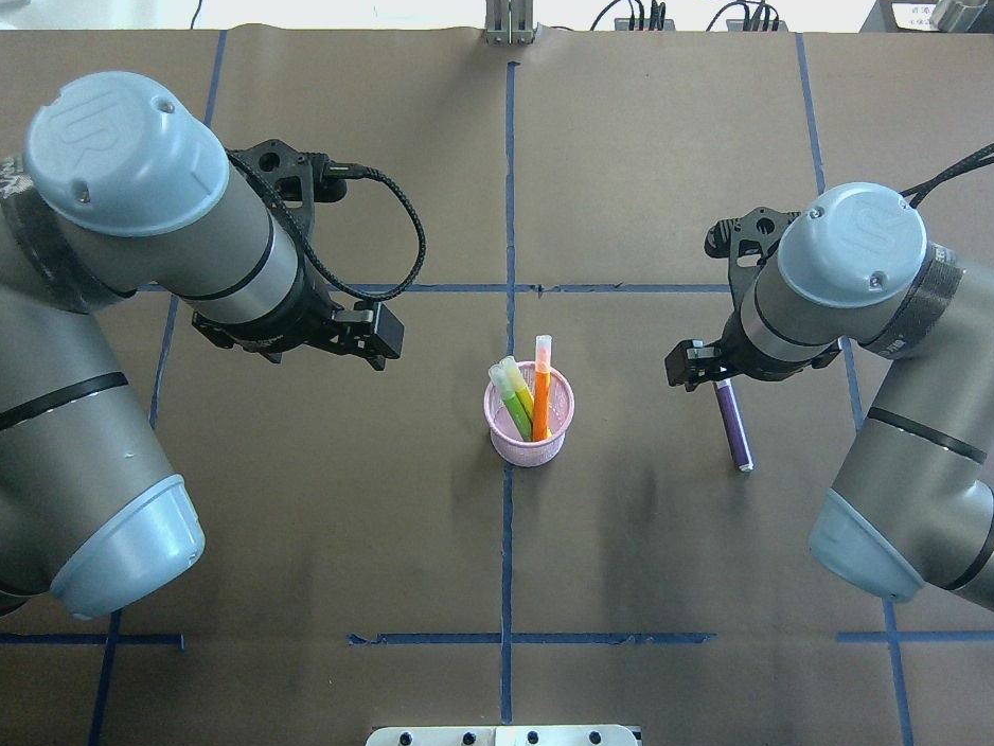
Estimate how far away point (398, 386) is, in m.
0.852
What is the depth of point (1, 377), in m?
0.350
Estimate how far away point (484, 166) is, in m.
0.962
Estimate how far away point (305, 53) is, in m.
1.021
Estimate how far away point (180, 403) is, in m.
0.839
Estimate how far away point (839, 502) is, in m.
0.483
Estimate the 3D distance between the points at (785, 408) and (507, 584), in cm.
37.3
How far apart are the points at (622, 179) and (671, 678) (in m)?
0.595
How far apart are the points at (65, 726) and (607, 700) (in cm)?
52.8
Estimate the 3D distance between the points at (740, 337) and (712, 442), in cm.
25.7
